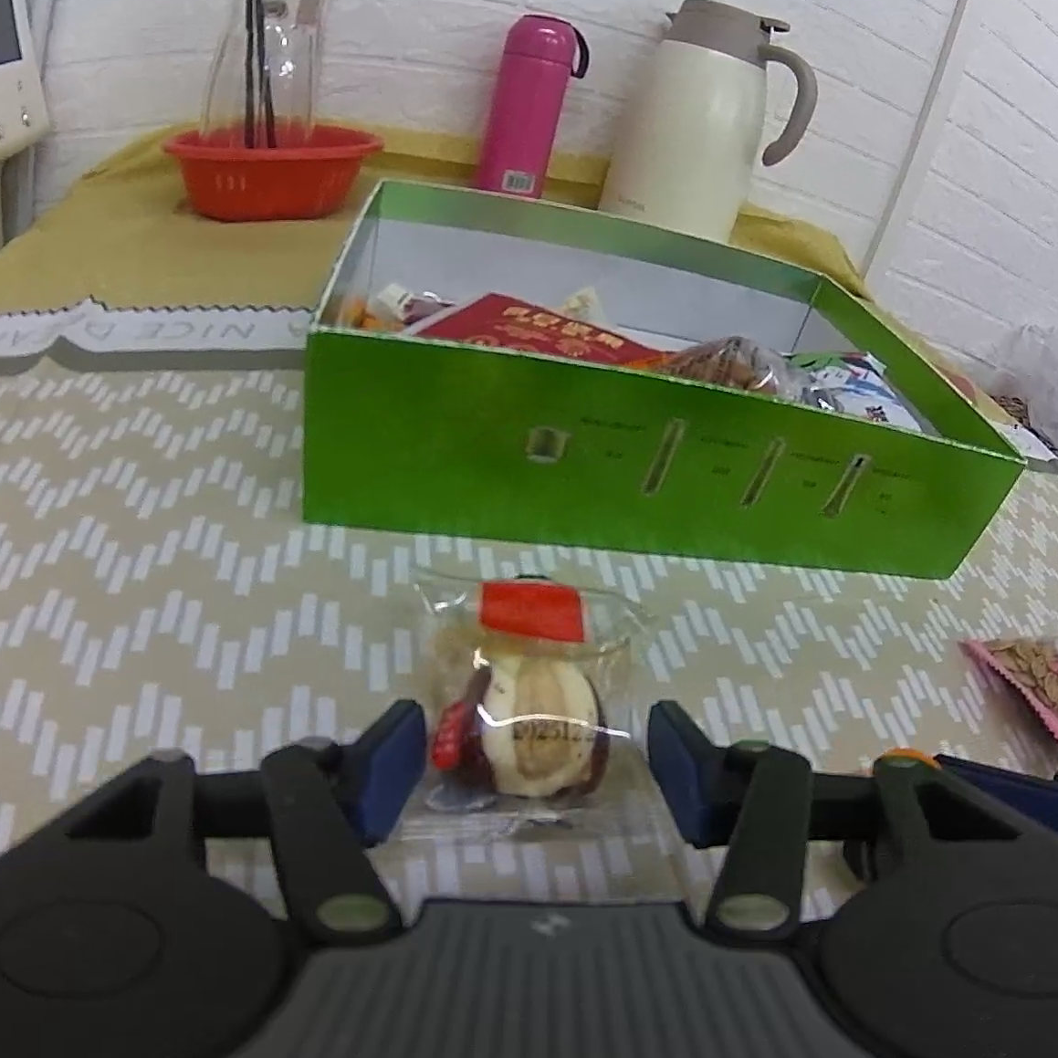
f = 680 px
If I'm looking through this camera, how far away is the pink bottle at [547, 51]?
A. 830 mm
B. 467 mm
B
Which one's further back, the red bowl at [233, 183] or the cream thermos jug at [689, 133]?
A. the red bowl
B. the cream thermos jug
B
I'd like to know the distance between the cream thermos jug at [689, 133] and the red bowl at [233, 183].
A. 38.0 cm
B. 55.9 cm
A
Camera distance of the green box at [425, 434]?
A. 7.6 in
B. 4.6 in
A
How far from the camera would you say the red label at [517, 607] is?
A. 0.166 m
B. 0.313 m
A
